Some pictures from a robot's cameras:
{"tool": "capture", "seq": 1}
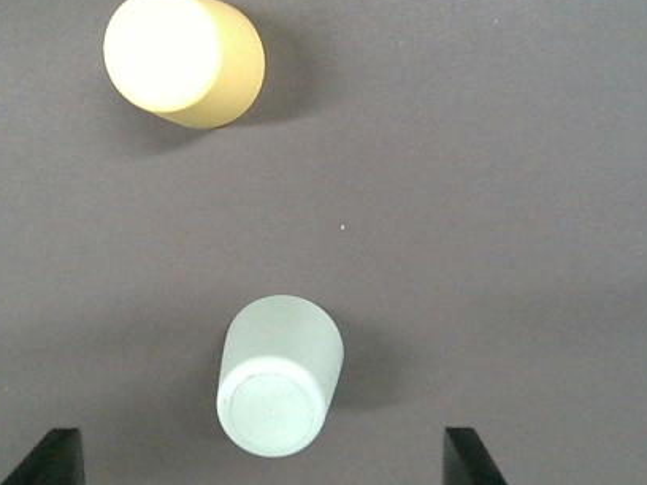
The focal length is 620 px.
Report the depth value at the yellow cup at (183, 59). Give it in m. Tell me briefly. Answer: 0.278 metres, roughly.
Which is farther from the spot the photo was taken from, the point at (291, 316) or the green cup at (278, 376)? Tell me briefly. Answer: I think the point at (291, 316).
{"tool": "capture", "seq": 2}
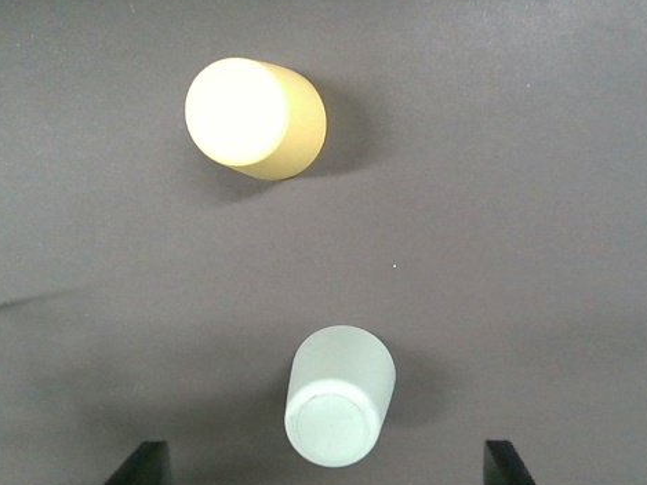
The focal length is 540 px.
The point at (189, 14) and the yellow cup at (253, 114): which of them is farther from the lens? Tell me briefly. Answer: The point at (189, 14), it's more distant.
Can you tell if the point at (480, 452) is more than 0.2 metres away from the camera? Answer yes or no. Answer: yes
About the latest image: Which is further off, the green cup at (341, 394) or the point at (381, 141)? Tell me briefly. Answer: The point at (381, 141).
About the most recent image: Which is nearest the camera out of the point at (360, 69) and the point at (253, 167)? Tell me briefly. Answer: The point at (253, 167) is closest.
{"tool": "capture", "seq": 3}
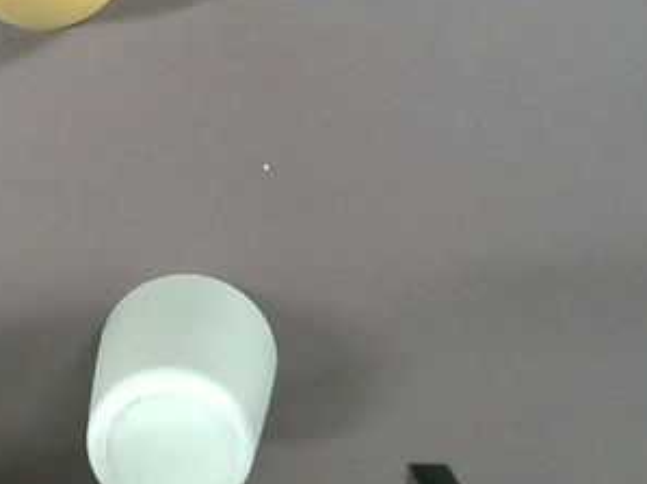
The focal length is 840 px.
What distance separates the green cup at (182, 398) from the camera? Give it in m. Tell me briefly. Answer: About 0.272 metres.
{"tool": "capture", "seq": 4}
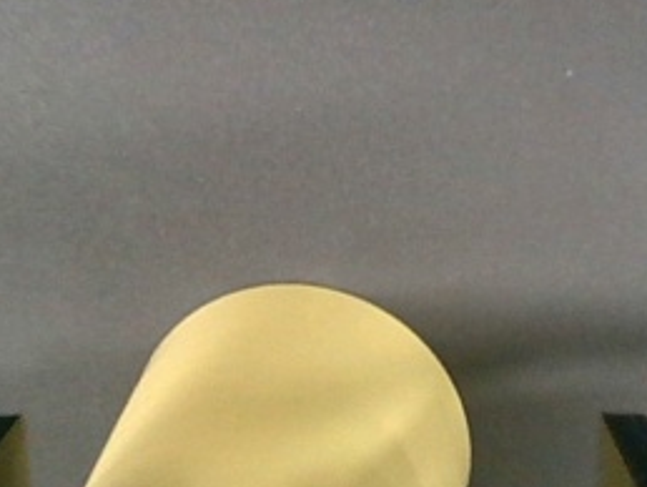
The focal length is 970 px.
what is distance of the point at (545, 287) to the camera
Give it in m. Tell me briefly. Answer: Its depth is about 0.208 metres.
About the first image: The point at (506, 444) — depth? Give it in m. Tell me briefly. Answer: The camera is 0.411 metres from the point at (506, 444).
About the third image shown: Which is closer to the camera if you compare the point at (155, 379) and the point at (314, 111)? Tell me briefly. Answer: The point at (155, 379) is in front.
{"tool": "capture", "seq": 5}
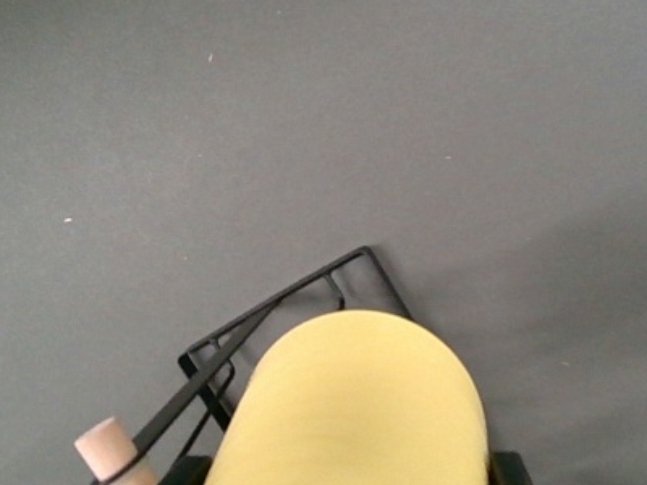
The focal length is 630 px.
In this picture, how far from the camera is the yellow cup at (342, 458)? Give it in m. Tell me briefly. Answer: It's 0.108 metres away.
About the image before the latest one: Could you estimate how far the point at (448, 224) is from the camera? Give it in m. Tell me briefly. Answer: Maybe 0.206 metres.
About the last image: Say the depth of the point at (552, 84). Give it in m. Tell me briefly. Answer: 0.310 metres or so.
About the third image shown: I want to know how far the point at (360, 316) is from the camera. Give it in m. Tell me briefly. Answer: The depth is 0.363 metres.
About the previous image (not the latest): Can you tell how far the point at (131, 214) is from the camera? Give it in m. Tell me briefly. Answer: It's about 0.214 metres away.
